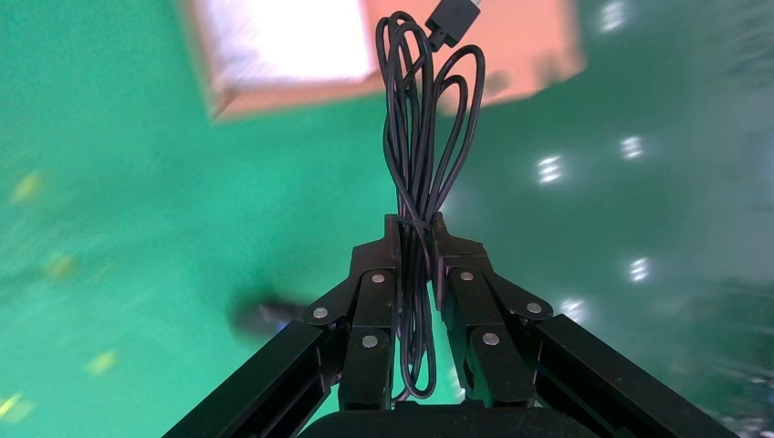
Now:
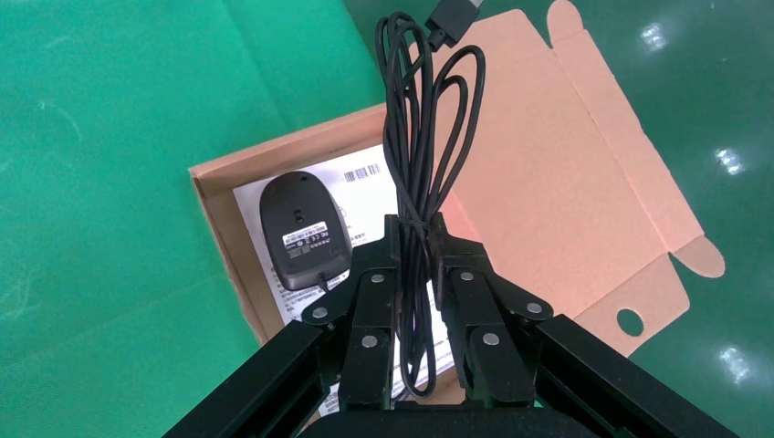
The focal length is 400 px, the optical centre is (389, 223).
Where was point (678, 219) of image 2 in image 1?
[567, 46]
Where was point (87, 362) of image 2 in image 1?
out of view
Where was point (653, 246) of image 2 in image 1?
[540, 54]
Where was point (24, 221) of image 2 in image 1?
out of view
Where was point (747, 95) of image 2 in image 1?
out of view
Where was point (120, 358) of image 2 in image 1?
out of view
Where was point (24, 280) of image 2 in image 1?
out of view
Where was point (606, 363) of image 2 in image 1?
on the gripper
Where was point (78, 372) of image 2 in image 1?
out of view
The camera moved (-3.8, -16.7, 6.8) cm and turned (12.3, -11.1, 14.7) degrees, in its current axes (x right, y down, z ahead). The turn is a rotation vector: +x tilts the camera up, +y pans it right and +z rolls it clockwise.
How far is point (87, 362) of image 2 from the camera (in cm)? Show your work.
In image 1: out of view, so can't triangulate
Estimated depth ≈ 27.0 cm
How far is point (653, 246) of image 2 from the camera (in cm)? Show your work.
In image 1: (540, 54)
Lens distortion: small
With the camera's turn undone = (540, 54) rotated by (-12.3, 11.1, -14.7) degrees = (581, 96)
Disparity in y = 96 - 246 = -150 px
Pixels from centre = 96 - 223 = -127 px
Depth = (focal length * move down - pixels from centre * move ahead) / disparity = (400 * (-16.7) - (-127) * 6.8) / (-150) = (-6680 - (-863.6)) / (-150) = -5816.4 / (-150) = 38.8 cm
